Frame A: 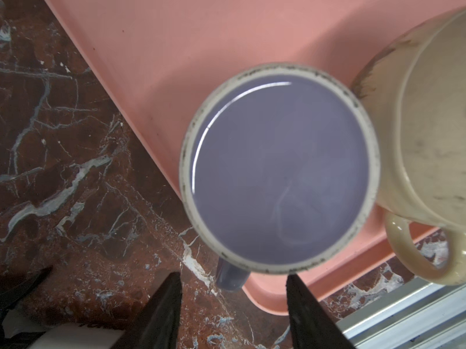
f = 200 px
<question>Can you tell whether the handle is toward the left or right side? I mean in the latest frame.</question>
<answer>right</answer>
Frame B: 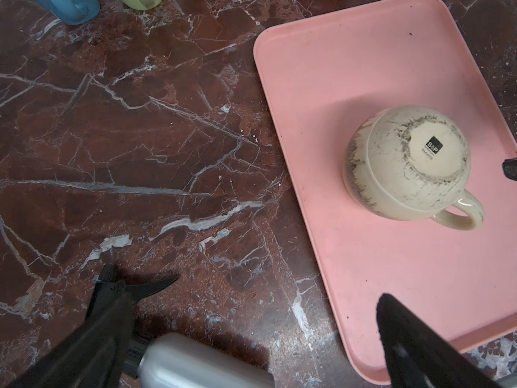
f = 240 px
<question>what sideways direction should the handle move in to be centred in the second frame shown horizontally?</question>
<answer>left</answer>
